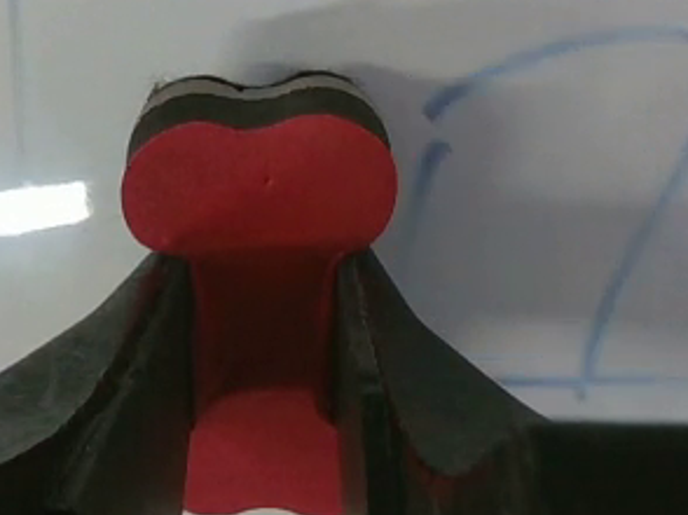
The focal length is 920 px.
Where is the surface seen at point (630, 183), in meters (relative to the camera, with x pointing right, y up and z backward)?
(0.050, 0.013, -0.164)

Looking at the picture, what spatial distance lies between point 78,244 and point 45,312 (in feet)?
0.060

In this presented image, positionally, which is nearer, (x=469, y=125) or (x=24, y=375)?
(x=24, y=375)

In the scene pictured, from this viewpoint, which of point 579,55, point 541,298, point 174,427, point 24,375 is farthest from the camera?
point 541,298

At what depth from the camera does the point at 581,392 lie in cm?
19.0

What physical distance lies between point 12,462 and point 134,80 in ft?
0.381

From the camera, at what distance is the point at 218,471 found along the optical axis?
0.491 feet

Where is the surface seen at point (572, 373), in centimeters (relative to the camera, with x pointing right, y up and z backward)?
(4.5, -2.3, -18.9)

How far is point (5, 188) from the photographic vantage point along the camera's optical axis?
180 mm

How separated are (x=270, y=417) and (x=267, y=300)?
0.071 feet

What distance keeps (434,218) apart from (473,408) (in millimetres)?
107

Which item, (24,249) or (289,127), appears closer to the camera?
(289,127)

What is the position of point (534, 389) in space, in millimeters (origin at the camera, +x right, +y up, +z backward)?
(39, -27, -195)

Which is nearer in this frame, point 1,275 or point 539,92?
point 539,92

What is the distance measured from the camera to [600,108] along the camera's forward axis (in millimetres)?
161

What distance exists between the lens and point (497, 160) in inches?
6.92

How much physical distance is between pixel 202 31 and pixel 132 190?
0.182ft

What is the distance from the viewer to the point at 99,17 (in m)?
0.164

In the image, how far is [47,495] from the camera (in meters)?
0.063

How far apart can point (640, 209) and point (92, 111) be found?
0.103 metres

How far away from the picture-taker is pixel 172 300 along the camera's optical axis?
118 mm

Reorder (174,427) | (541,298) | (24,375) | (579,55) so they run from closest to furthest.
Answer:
(24,375) < (174,427) < (579,55) < (541,298)

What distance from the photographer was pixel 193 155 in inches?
4.68
